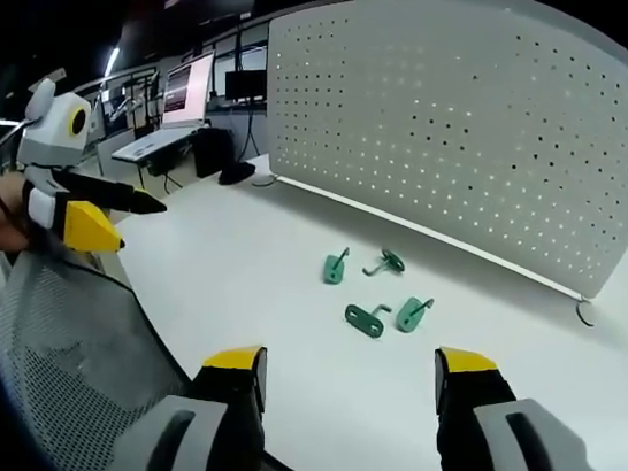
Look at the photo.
Determine the distance from the white perforated pegboard near 472,126 to the white round table near 240,264. Answer: 36.1 centimetres
Determine the distance from point 332,267 to point 261,148. Answer: 230.0 centimetres
Determine the distance from point 383,77 to point 249,112. Answer: 229.3 centimetres
Determine the distance from point 282,305 to point 545,179. Answer: 37.2 centimetres
From the camera, how far is the white perforated pegboard near 472,126? Answer: 24.5 centimetres
